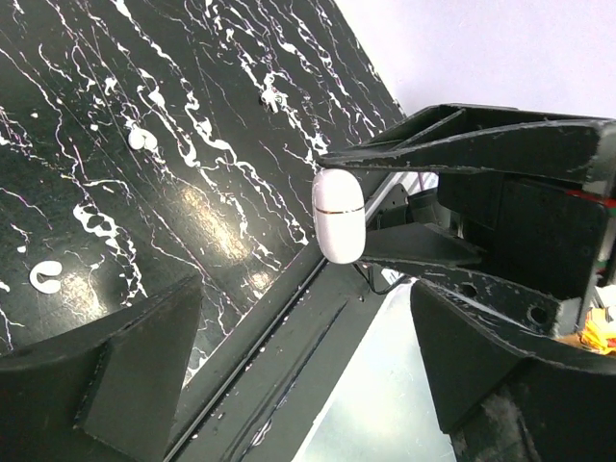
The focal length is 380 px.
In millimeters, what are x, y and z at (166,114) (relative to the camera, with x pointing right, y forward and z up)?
(-163, 427, 138)

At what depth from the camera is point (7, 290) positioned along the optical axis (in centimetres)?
30.8

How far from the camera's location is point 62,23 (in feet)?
1.23

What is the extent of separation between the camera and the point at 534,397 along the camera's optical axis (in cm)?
6.7

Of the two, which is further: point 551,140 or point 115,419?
point 551,140

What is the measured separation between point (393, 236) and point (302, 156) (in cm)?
35.5

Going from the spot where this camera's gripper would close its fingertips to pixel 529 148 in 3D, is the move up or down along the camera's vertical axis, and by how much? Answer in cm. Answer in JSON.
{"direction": "up", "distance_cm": 5.3}

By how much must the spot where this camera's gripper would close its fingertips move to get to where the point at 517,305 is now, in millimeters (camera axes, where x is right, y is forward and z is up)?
(97, 20, -13)

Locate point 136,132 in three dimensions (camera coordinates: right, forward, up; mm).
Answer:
(-184, 396, 109)

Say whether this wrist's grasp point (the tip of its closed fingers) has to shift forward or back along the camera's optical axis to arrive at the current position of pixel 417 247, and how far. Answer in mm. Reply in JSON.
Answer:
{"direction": "forward", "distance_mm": 54}

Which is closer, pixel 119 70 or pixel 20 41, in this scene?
pixel 20 41

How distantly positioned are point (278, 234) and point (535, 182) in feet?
1.17

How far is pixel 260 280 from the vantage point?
0.46m

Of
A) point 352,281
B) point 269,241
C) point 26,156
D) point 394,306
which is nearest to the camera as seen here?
point 26,156

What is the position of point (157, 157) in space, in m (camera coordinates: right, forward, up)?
(-0.167, 0.410, 0.085)

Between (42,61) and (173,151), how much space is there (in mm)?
142

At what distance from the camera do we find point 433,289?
126 mm

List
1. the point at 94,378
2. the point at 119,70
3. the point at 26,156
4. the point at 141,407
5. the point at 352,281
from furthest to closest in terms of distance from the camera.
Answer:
the point at 352,281, the point at 119,70, the point at 26,156, the point at 141,407, the point at 94,378

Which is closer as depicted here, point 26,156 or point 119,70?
point 26,156

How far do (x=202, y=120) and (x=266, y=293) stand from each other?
225 millimetres

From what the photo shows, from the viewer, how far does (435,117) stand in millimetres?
210

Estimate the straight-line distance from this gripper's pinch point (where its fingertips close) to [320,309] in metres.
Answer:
0.37

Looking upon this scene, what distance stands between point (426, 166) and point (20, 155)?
1.156ft

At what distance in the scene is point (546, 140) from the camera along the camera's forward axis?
14.1cm

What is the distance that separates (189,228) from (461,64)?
591mm

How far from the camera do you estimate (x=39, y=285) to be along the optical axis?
12.59 inches

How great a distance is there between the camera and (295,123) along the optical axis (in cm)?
55.2
